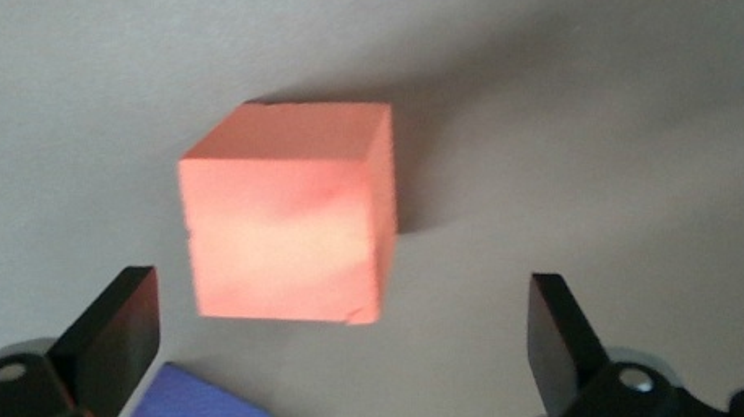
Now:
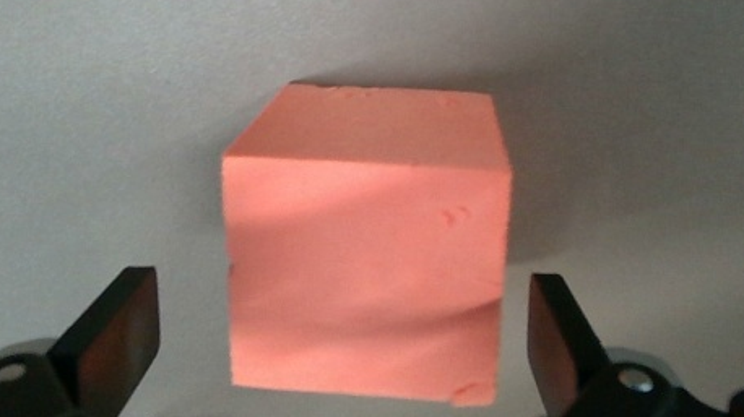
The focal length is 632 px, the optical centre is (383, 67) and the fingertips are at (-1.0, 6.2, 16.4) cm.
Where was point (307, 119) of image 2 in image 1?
[250, 129]
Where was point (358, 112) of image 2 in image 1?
[287, 123]
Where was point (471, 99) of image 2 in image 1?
[372, 109]
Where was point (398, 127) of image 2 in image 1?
[313, 133]
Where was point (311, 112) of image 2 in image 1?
[254, 124]
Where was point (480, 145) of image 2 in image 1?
[363, 142]
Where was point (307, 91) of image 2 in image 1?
[254, 108]
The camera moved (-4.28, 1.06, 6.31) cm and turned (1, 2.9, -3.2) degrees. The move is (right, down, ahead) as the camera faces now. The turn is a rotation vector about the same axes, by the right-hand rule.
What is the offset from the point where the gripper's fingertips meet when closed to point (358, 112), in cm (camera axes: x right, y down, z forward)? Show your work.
Same point in image 1: (287, 123)
Lens distortion: small
With the camera's turn undone = (287, 123) rotated by (-1, -2.9, 3.2) degrees = (250, 128)
Parallax in x = 250 - 358 = -108 px
Pixels from centre = 250 - 383 = -133 px
Depth = (focal length × move right - pixels from centre × move ahead) / parallax = (632 × (-4.28) - (-133) × 6.31) / (-108) = (-2704.96 - (-839.23)) / (-108) = -1865.73 / (-108) = 17.3 cm
Right of the camera = (x - centre x) × depth / focal length = (358 - 383) × 17.3 / 632 = -0.7 cm
Down from the camera = (y - centre y) × depth / focal length = (112 - 67) × 17.3 / 632 = 1.2 cm
Offset = (right, down, depth) - fingertips = (-0.7, 1.2, 17.3) - (-1.0, 6.2, 16.4) = (0.3, -5.0, 0.9) cm
Would the fingertips close on that exact spot? no
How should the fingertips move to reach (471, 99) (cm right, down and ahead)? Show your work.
Same point in image 1: (372, 109)
Lens distortion: small
With the camera's turn undone = (372, 109) rotated by (-1, -2.9, 3.2) degrees = (337, 119)
Parallax in x = 337 - 471 = -134 px
Pixels from centre = 337 - 383 = -46 px
Depth = (focal length × move right - pixels from centre × move ahead) / parallax = (632 × (-4.28) - (-46) × 6.31) / (-134) = (-2704.96 - (-290.26)) / (-134) = -2414.7 / (-134) = 18.0 cm
Right of the camera = (x - centre x) × depth / focal length = (471 - 383) × 18.0 / 632 = 2.5 cm
Down from the camera = (y - centre y) × depth / focal length = (99 - 67) × 18.0 / 632 = 0.9 cm
Offset = (right, down, depth) - fingertips = (2.5, 0.9, 18.0) - (-1.0, 6.2, 16.4) = (3.5, -5.3, 1.6) cm
Would the fingertips close on that exact spot? no
